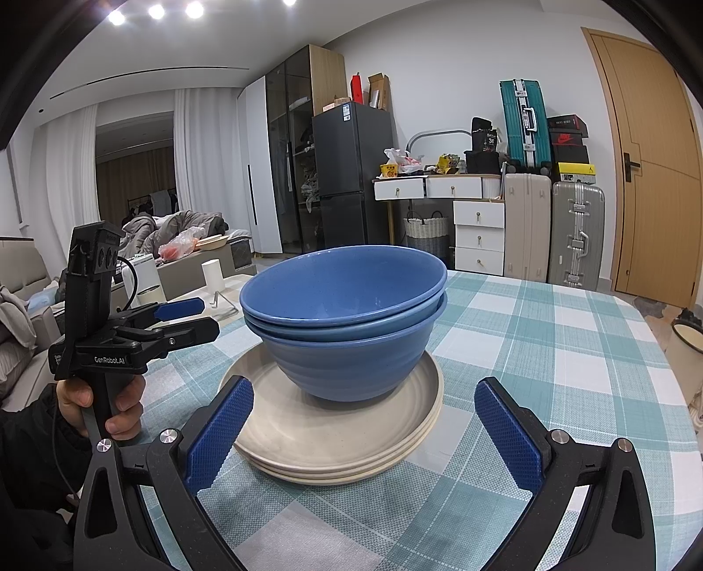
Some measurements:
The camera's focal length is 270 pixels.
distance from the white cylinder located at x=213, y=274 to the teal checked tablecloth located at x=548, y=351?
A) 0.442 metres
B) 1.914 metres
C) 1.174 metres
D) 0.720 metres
C
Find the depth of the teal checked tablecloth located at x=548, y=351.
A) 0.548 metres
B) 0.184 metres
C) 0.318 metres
C
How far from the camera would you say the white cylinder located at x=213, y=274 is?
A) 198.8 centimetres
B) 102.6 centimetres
B
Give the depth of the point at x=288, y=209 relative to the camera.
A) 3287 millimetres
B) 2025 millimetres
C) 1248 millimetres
A
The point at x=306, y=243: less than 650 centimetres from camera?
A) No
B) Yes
B
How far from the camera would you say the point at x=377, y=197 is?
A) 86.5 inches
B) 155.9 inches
A
